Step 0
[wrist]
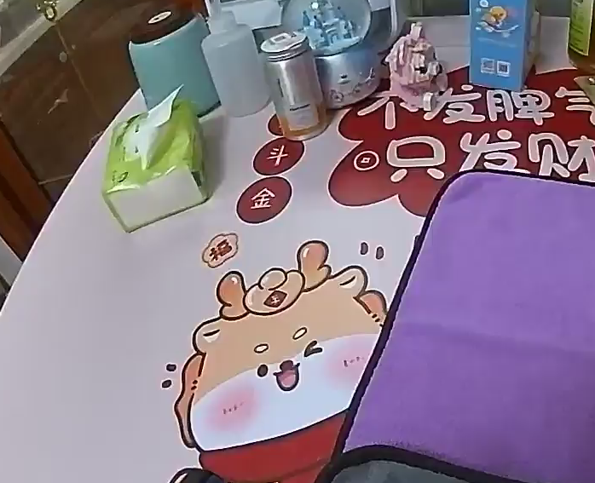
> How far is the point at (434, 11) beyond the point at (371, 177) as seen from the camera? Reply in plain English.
From the camera, the point at (434, 11) is more distant than the point at (371, 177) by 0.307 m.
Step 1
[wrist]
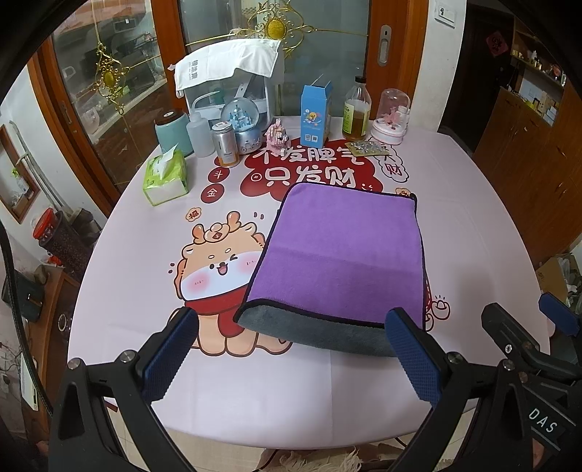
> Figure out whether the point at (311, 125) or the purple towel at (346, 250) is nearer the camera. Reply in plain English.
In this photo, of the purple towel at (346, 250) and the point at (311, 125), the one closer to the camera is the purple towel at (346, 250).
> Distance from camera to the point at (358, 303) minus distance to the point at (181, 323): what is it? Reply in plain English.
Subtracting the depth of the point at (181, 323) from that of the point at (358, 303) gives 0.234 m.
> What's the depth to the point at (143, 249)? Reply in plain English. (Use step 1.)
The point at (143, 249) sits 0.395 m from the camera.
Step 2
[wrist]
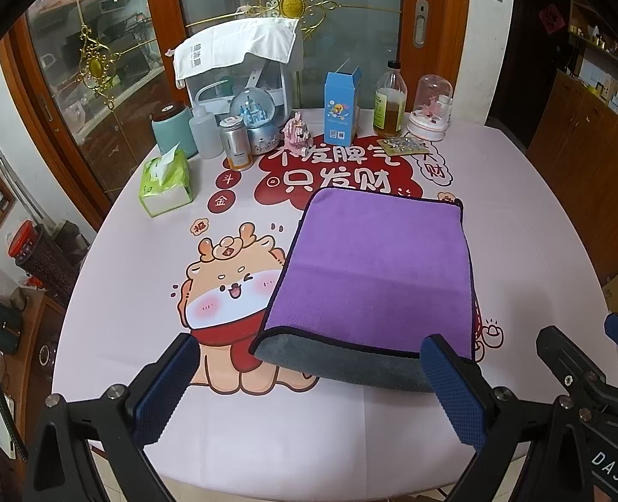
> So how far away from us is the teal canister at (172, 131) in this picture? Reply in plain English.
From the lens, the teal canister at (172, 131) is about 0.508 m away.
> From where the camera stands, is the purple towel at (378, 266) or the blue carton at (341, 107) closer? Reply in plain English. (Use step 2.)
Checking the purple towel at (378, 266) against the blue carton at (341, 107), the one with less depth is the purple towel.
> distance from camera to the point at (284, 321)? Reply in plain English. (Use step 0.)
The picture puts the point at (284, 321) at a depth of 0.412 m.
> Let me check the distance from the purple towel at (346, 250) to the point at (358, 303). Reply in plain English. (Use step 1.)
The direct distance between the purple towel at (346, 250) and the point at (358, 303) works out to 0.098 m.
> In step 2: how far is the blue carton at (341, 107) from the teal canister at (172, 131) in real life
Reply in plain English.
The Euclidean distance from the teal canister at (172, 131) to the blue carton at (341, 107) measures 0.384 m.
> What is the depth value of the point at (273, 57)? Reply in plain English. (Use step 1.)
In camera coordinates, the point at (273, 57) has a depth of 0.423 m.
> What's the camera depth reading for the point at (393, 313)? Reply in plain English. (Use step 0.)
The point at (393, 313) appears at a camera distance of 0.384 m.
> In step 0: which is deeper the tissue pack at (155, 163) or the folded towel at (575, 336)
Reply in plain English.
Of the tissue pack at (155, 163) and the folded towel at (575, 336), the more remote from the camera is the tissue pack.
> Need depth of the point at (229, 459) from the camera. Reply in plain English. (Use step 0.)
Looking through the camera, the point at (229, 459) is about 0.346 m away.
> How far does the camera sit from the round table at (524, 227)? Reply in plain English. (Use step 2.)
Seen from the camera, the round table at (524, 227) lies at a depth of 0.421 m.
